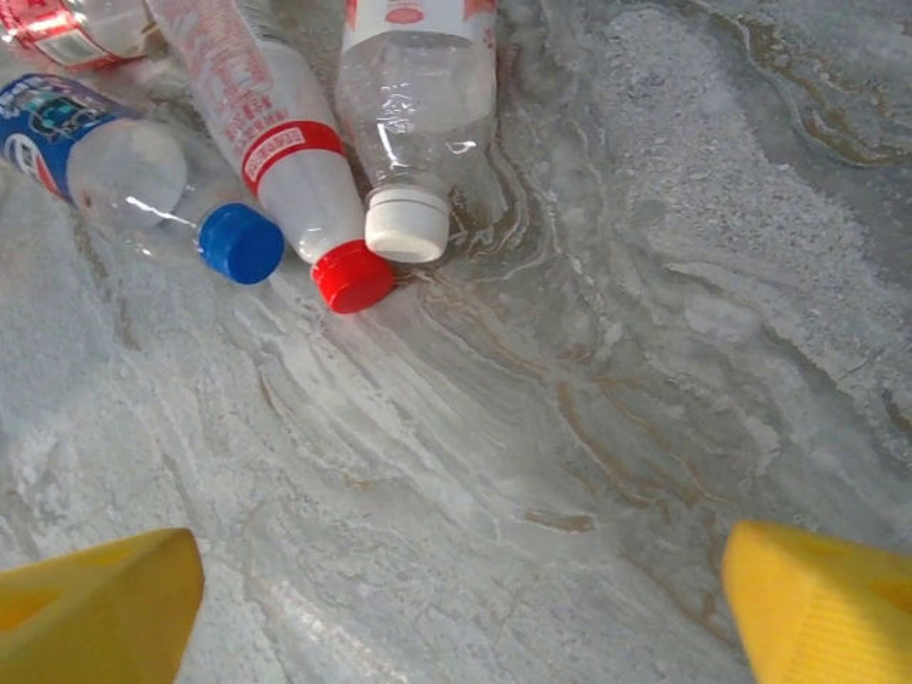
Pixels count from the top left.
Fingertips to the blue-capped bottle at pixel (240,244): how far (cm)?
I estimate 17.3 centimeters.
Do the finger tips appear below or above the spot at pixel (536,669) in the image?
The finger tips appear above the spot at pixel (536,669) in the image.
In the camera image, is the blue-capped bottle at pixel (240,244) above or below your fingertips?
The blue-capped bottle at pixel (240,244) appears above the fingertips in the camera image.
